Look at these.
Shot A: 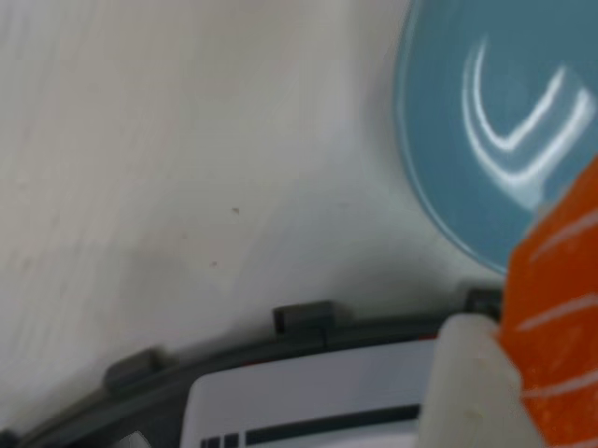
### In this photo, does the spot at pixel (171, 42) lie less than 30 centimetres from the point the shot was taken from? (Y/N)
Y

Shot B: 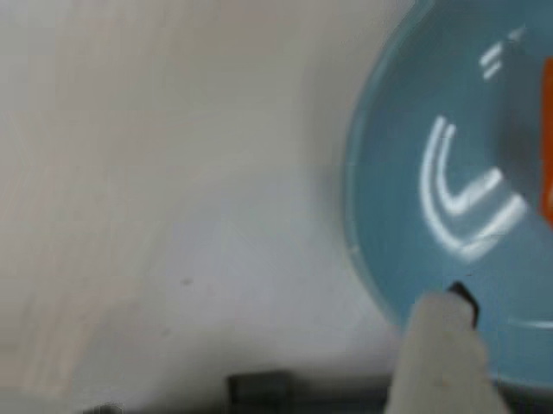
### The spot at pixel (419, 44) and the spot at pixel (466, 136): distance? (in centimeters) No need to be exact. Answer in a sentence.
The real-world distance between the spot at pixel (419, 44) and the spot at pixel (466, 136) is approximately 6 centimetres.

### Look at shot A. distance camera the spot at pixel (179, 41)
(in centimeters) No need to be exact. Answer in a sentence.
Relative to the camera, the spot at pixel (179, 41) sits at a depth of 18 centimetres.

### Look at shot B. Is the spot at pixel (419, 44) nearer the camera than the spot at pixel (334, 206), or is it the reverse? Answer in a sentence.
Of the two, the spot at pixel (419, 44) and the spot at pixel (334, 206), the one nearest the camera is the spot at pixel (419, 44).

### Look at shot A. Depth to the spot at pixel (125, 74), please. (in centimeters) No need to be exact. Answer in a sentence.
The distance from the camera to the spot at pixel (125, 74) is 18 centimetres.

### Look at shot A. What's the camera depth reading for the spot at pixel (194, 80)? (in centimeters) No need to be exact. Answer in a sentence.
Along the camera's viewing axis, the spot at pixel (194, 80) is 18 centimetres out.

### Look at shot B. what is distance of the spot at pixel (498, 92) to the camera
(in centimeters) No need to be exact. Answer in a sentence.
Seen from the camera, the spot at pixel (498, 92) lies at a depth of 29 centimetres.

